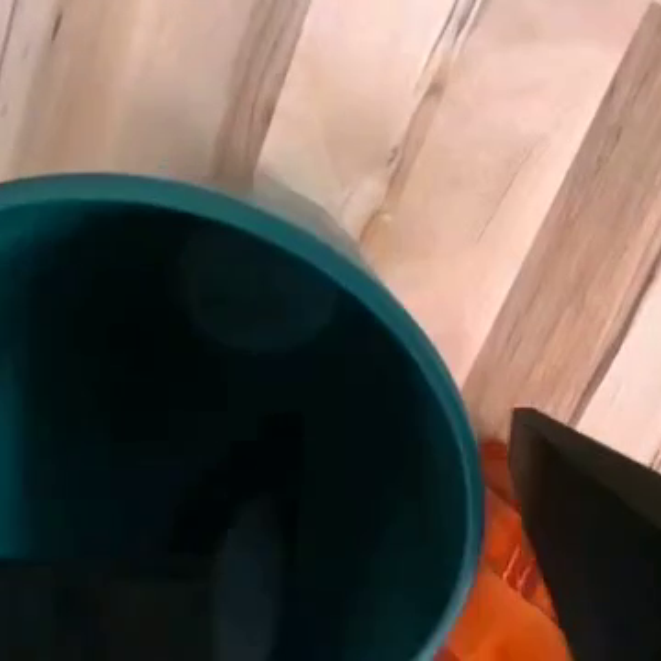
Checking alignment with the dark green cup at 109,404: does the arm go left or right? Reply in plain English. To reach the dark green cup at 109,404, the hand has to go left.
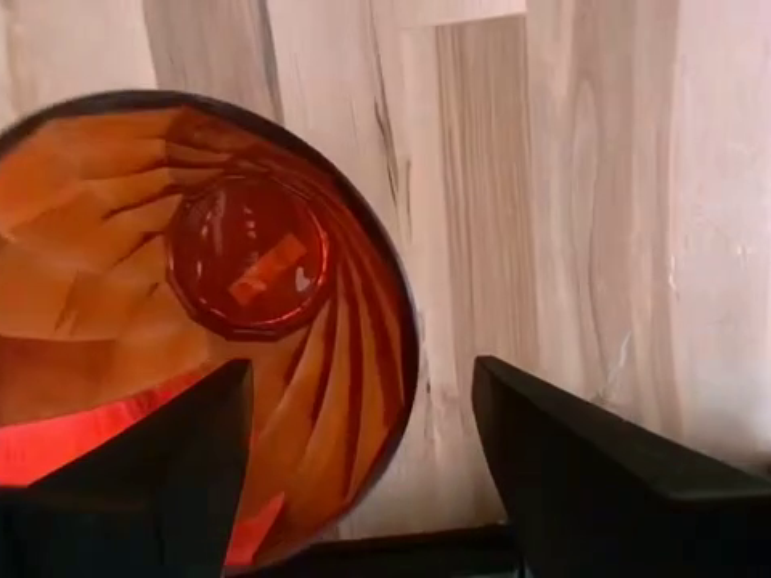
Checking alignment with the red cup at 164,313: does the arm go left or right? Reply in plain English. To reach the red cup at 164,313, the hand has to go left.
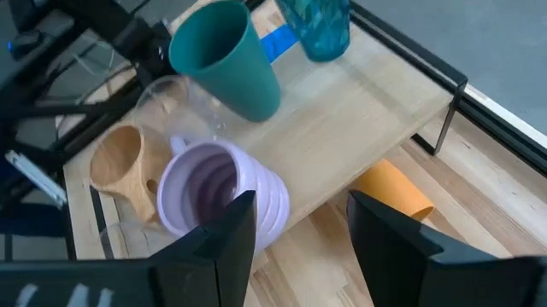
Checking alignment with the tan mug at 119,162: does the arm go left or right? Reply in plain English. To reach the tan mug at 119,162, the hand has to go left.
